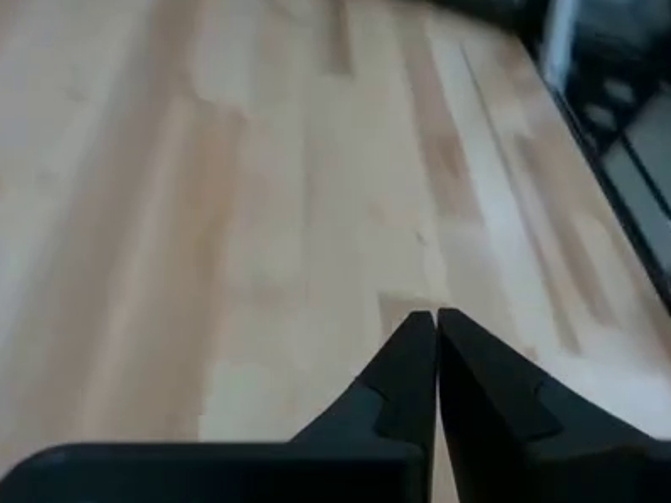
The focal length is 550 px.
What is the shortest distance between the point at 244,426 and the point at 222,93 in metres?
0.24

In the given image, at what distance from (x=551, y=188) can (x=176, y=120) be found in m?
0.30

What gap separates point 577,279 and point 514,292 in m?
0.06

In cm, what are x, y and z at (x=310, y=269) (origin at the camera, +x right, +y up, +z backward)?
(-1.3, -1.0, -31.0)

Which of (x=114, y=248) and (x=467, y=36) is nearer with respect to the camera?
(x=114, y=248)

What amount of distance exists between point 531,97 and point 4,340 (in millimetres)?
508

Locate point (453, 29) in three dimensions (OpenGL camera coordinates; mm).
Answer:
(136, 255, -611)

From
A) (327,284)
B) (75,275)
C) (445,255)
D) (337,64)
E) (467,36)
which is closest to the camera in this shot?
(75,275)

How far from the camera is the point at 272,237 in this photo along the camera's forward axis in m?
0.32

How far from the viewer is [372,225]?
0.35 meters

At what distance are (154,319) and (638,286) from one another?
0.34 metres

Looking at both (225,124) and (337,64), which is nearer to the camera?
(225,124)

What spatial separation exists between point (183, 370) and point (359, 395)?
0.20 m

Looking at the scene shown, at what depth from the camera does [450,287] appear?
0.34 meters

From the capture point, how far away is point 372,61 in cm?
49.6

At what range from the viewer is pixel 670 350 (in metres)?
0.36

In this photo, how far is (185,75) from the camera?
394 millimetres

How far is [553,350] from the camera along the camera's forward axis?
1.072 ft

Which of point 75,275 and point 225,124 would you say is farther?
point 225,124

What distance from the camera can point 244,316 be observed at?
0.910ft

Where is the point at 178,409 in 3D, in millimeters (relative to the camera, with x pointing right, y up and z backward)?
(-65, -66, -238)

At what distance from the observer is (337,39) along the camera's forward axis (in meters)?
0.50

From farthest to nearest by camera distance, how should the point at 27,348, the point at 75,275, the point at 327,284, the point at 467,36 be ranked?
the point at 467,36 > the point at 327,284 > the point at 75,275 > the point at 27,348
